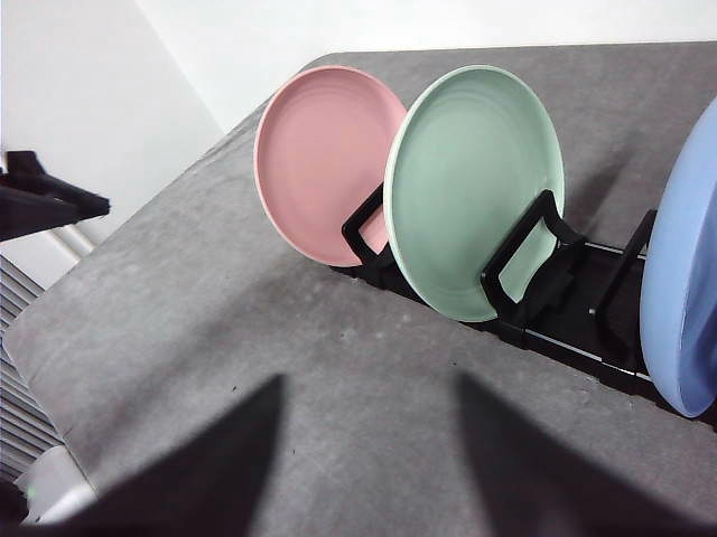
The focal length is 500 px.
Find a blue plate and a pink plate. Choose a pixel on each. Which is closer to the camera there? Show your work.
Blue plate: pixel (678, 301), depth ≈ 22.2 cm
Pink plate: pixel (329, 123), depth ≈ 52.8 cm
Comparison: 22.2 < 52.8
Answer: blue plate
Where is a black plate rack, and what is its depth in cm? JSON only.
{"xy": [576, 316], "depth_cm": 41.2}
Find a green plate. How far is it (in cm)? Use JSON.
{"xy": [474, 153], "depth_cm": 41.8}
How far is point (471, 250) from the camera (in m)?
0.425
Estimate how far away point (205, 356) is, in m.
0.561
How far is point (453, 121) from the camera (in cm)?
39.7
